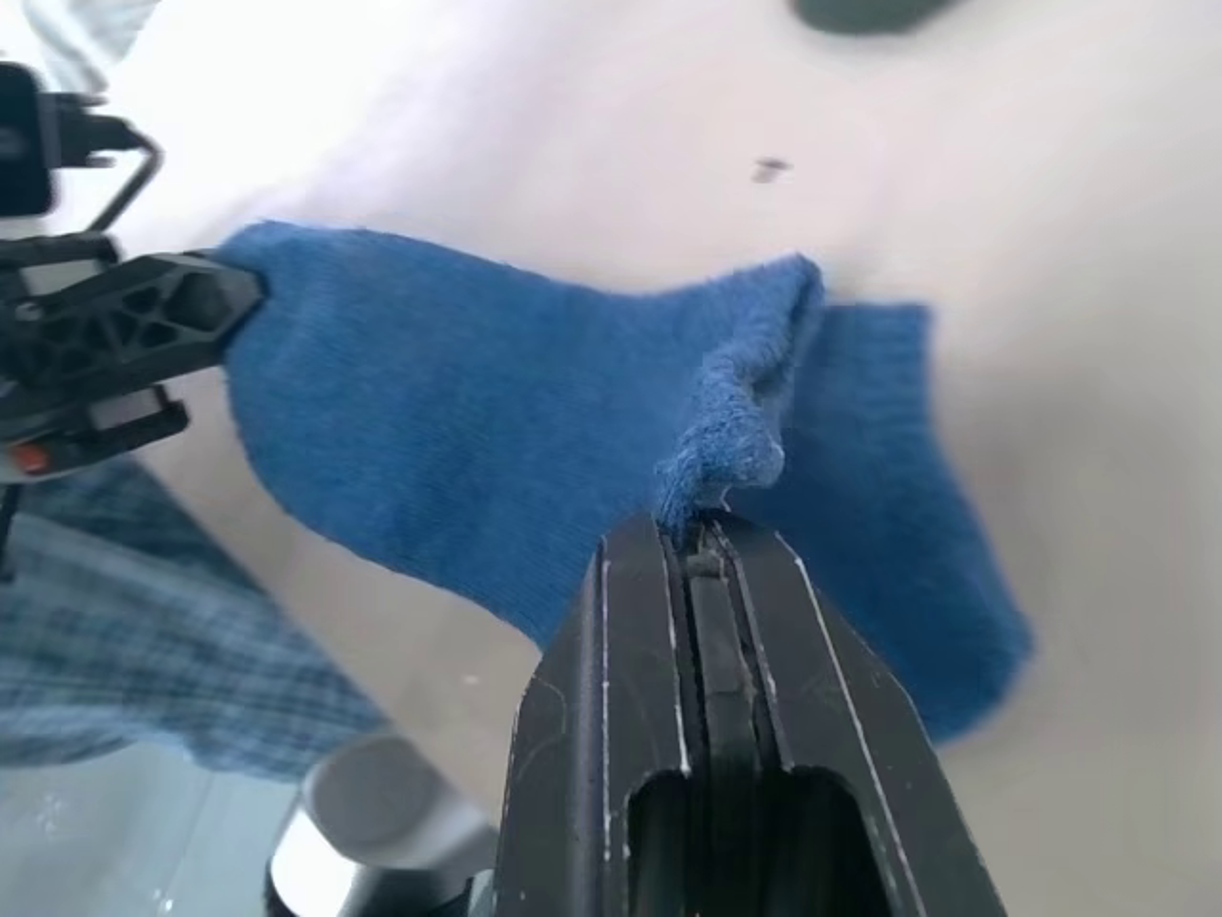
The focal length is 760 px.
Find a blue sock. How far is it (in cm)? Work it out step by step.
Pixel: (461, 415)
Edges: (229, 351), (971, 518)
Size in the image = √((971 − 229)² + (518 − 351)²) = 761 px
True size ≈ 16.3 cm
Distance = focal length × true size ÷ size in the image = 760 × 16.3 ÷ 761 = 16.3 cm
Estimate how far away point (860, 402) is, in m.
0.14
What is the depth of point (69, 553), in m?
0.37
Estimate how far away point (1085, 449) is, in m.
0.14
